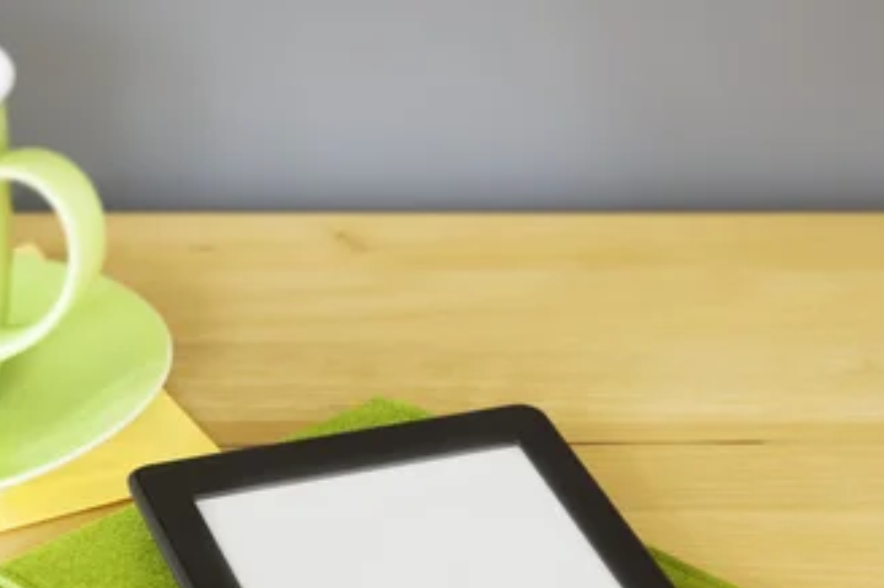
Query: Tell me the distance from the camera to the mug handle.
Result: approx. 85.2 cm
